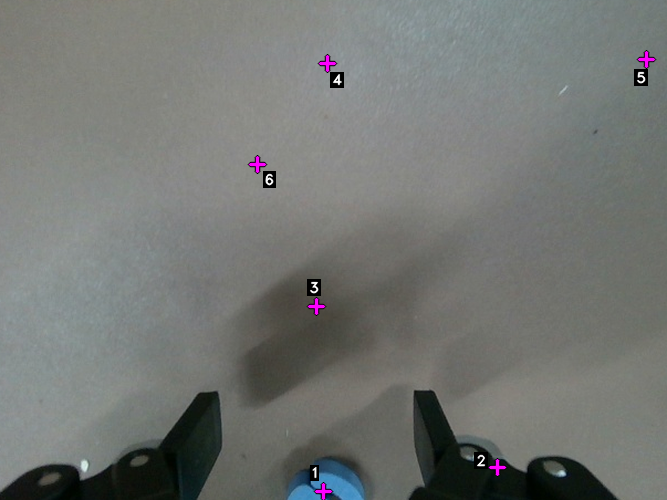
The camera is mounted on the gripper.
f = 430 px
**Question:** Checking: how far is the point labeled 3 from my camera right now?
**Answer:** The scene depth at the point labeled 3 is 161 mm.

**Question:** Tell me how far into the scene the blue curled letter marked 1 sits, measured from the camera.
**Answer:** The blue curled letter marked 1 lies at roughly 172 mm from the camera.

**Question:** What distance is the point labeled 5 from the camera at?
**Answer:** Relative to the camera, the point labeled 5 sits at a depth of 142 mm.

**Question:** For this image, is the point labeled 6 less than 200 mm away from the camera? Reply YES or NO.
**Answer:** YES

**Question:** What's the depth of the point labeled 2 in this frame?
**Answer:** From the viewpoint of this photo, the point labeled 2 is 107 mm away.

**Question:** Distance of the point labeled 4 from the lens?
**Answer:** Seen from the camera, the point labeled 4 lies at a depth of 144 mm.

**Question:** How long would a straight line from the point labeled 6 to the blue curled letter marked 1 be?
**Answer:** Straight-line distance, the point labeled 6 to the blue curled letter marked 1: 131 mm.

